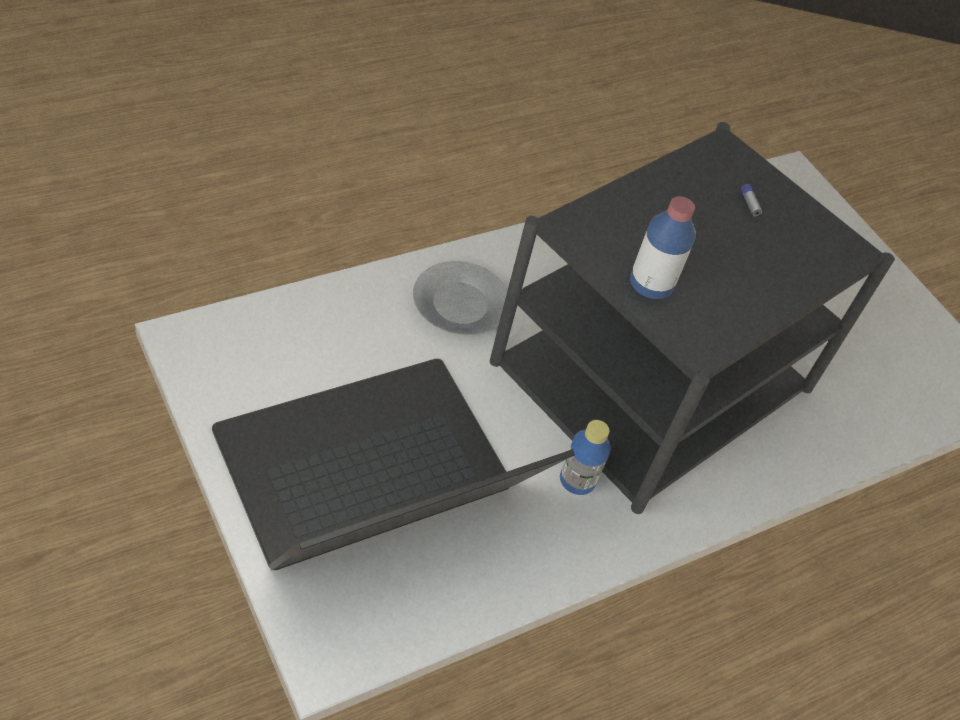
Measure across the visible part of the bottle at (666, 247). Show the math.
True size ≈ 5.7 cm
Edge pixels: (644, 238), (687, 256)
Size in the image = √((687 − 644)² + (256 − 238)²) = 47 px
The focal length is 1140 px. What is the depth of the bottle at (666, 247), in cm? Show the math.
Depth = focal length × true size / size in the image = 1140 × 5.7 / 47 = 138.3 cm
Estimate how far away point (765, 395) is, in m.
1.745
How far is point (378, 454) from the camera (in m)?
1.573
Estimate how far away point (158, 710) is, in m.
2.231
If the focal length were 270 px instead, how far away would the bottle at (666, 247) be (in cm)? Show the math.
Depth = focal length × true size / size in the image = 270 × 5.7 / 47 = 32.7 cm
